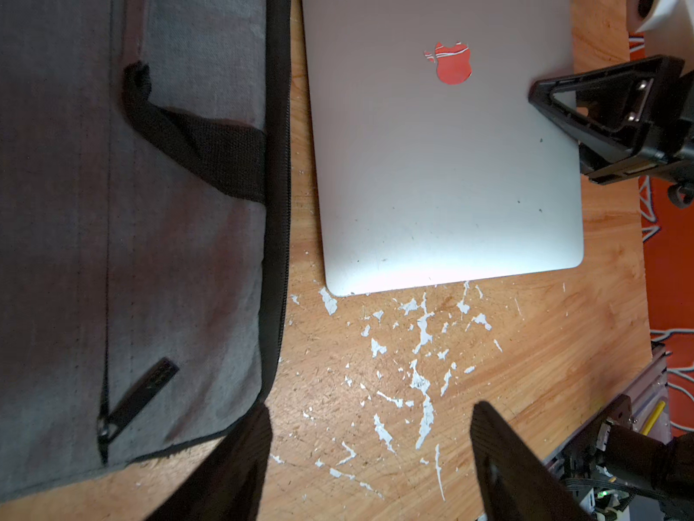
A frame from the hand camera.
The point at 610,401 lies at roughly 43.5 centimetres from the camera.
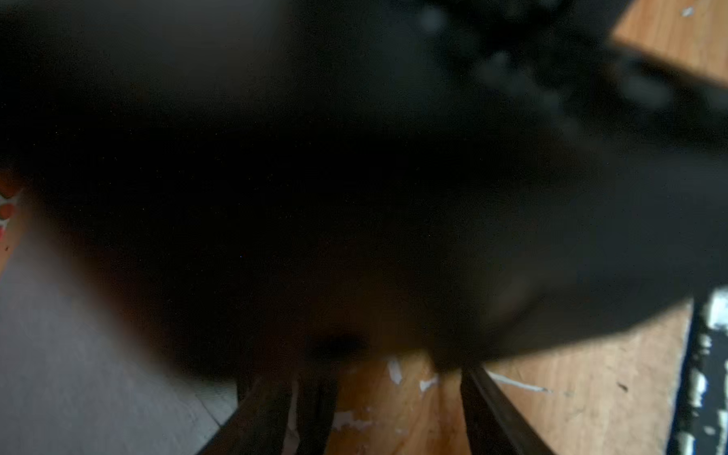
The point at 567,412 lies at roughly 10.6 centimetres from the camera.
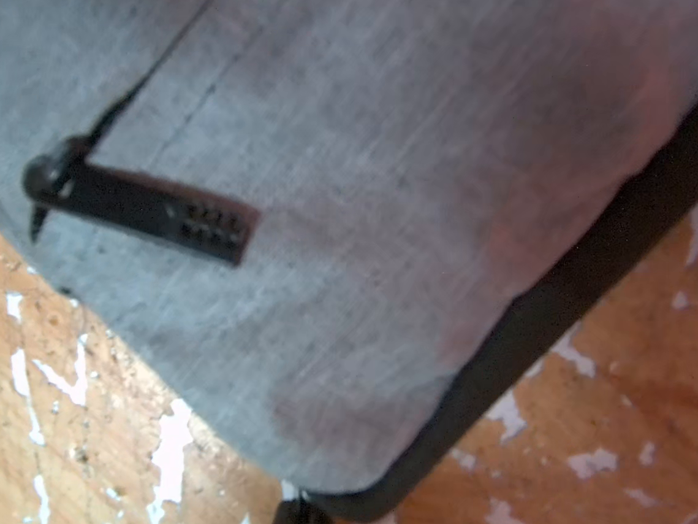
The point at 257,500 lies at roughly 9.5 centimetres from the camera.
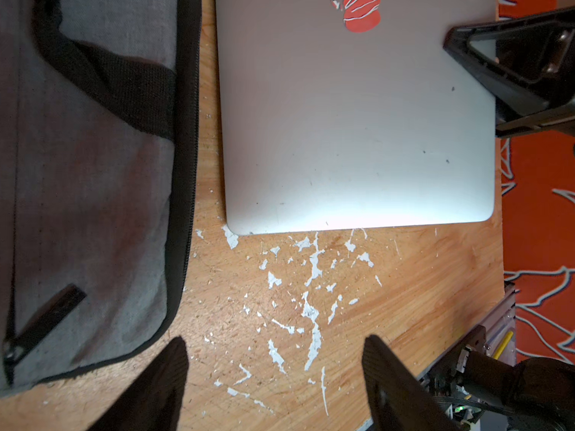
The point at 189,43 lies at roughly 14.1 centimetres from the camera.
